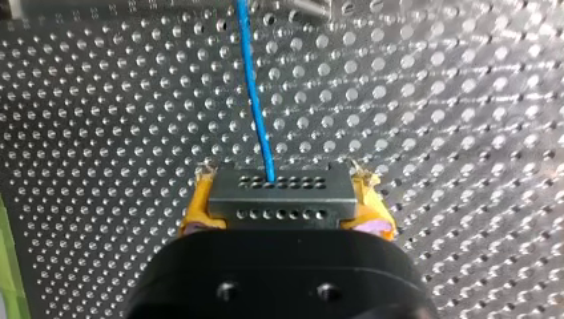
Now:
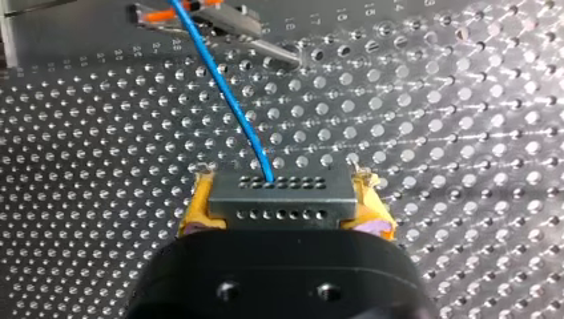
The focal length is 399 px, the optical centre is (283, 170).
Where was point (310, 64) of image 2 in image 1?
[340, 18]
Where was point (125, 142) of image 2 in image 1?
[142, 99]
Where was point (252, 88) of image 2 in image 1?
[275, 44]
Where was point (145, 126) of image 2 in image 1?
[162, 83]
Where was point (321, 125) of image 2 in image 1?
[348, 84]
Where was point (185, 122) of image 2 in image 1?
[204, 80]
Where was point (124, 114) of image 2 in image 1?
[139, 70]
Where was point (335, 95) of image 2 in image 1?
[365, 52]
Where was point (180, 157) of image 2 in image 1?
[199, 115]
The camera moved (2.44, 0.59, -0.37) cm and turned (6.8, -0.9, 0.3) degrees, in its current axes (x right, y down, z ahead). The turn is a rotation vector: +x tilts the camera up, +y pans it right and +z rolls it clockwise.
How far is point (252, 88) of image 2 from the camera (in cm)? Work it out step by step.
In image 1: (275, 44)
Lens distortion: small
With the camera's turn undone = (275, 44) rotated by (-6.8, 0.9, -0.3) degrees = (281, 94)
Parallax in x = 281 − 252 = 29 px
Pixels from centre = 281 − 283 = -2 px
Depth = (focal length × move right − pixels from centre × move ahead) / parallax = (399 × 2.44 − (-2) × (-0.37)) / 29 = (973.56 − 0.74) / 29 = 972.82 / 29 = 33.5 cm
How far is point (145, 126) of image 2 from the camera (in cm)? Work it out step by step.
In image 1: (162, 83)
Lens distortion: small
With the camera's turn undone = (162, 83) rotated by (-6.8, 0.9, -0.3) degrees = (171, 132)
Parallax in x = 171 − 145 = 26 px
Pixels from centre = 171 − 283 = -112 px
Depth = (focal length × move right − pixels from centre × move ahead) / parallax = (399 × 2.44 − (-112) × (-0.37)) / 26 = (973.56 − 41.44) / 26 = 932.12 / 26 = 35.9 cm
